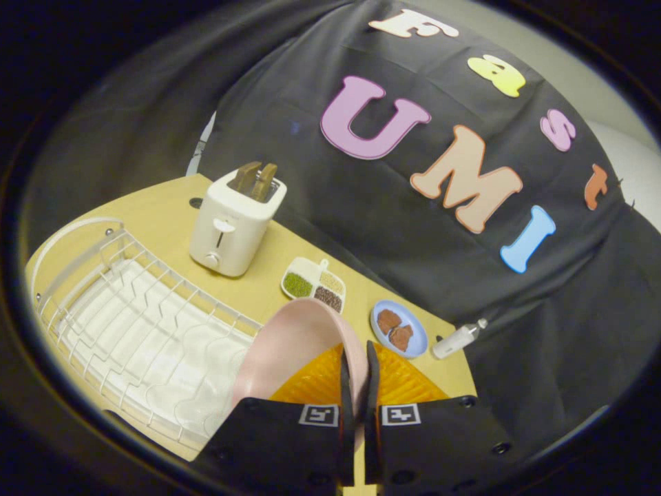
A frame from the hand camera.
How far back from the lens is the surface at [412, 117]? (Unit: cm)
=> Looks like 59.3 cm.
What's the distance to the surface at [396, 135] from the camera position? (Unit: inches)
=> The depth is 24.9 in.
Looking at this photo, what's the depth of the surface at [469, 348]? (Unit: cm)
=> The camera is 90.3 cm from the surface at [469, 348].
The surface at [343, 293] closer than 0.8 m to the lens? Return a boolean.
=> True
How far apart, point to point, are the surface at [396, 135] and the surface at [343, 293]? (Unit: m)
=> It comes to 0.591 m.
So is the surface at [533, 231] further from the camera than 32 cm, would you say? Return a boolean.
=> True
